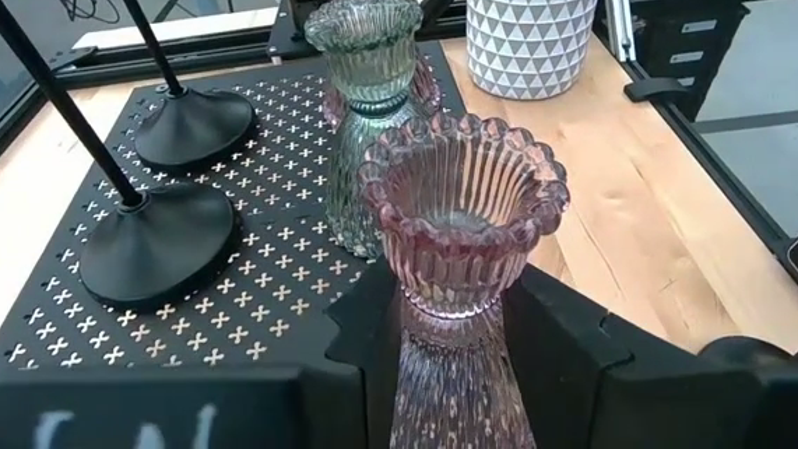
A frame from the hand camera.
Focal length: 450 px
is the pink holder at (460, 211) farther from the camera than the green holder at (368, 112) or closer? pick one please
a. farther
b. closer
Answer: b. closer
Does a move to the right take the gripper away from the green holder at (368, 112)?
a. No
b. Yes
Answer: b. Yes
In the picture, does the path from the green holder at (368, 112) to the pink holder at (460, 211) go down or up?
a. up
b. down
Answer: b. down
